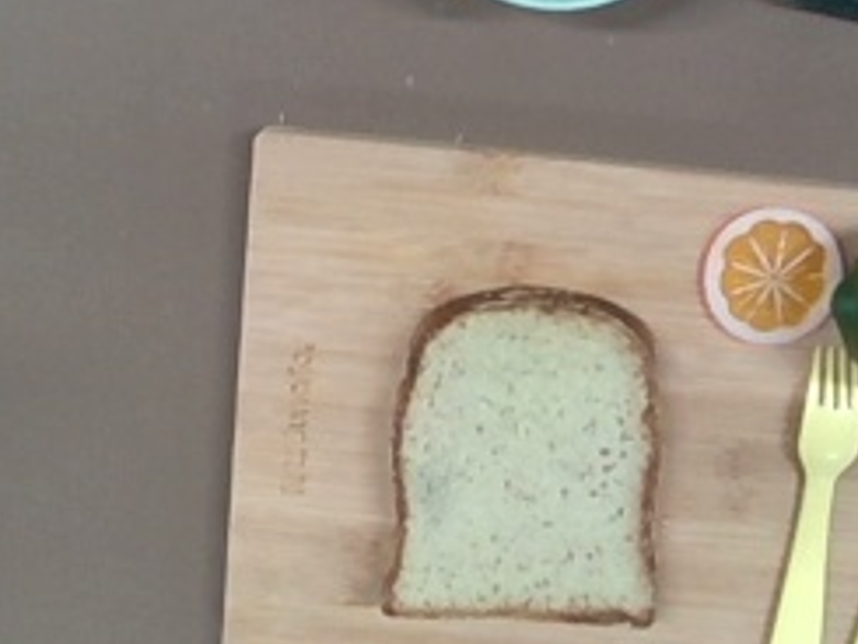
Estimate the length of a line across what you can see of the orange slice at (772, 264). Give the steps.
Physical size ≈ 5.5 cm
Opposite edges: (772, 208), (772, 341)
Size in pixels = 341 - 208 = 133 px
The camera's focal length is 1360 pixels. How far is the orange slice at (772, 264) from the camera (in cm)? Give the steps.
Distance from the camera = focal length * physical size / size in pixels = 1360 * 5.5 / 133 = 56.2 cm
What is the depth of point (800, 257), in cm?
54.7
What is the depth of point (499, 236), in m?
0.552
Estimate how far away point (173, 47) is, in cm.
55.1
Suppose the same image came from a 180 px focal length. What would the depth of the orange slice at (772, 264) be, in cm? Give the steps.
Distance from the camera = focal length * physical size / size in pixels = 180 * 5.5 / 133 = 7.4 cm
